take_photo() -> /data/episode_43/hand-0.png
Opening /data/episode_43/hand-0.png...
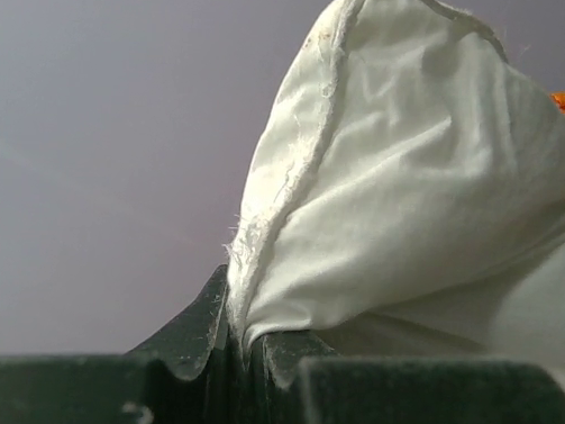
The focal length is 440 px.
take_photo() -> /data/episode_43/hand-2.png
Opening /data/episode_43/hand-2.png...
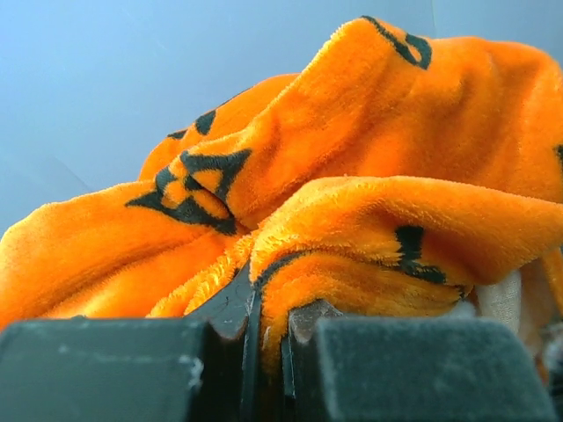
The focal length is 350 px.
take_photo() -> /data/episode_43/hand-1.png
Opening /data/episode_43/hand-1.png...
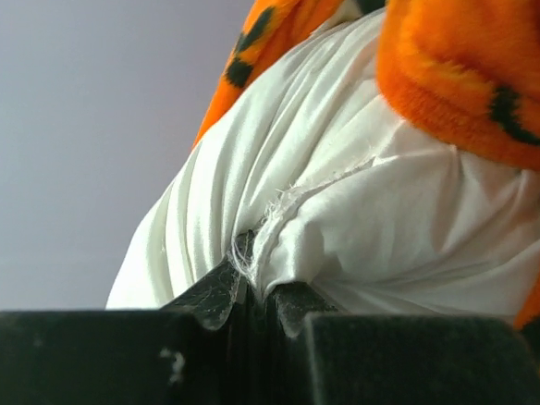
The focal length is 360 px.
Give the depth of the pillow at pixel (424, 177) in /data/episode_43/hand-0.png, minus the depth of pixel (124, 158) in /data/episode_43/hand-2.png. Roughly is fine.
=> -0.44 m
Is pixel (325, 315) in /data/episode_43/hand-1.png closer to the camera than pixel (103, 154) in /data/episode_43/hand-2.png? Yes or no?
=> yes
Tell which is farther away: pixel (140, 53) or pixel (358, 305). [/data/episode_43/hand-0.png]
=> pixel (140, 53)
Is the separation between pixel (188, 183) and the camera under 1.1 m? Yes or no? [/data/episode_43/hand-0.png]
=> yes
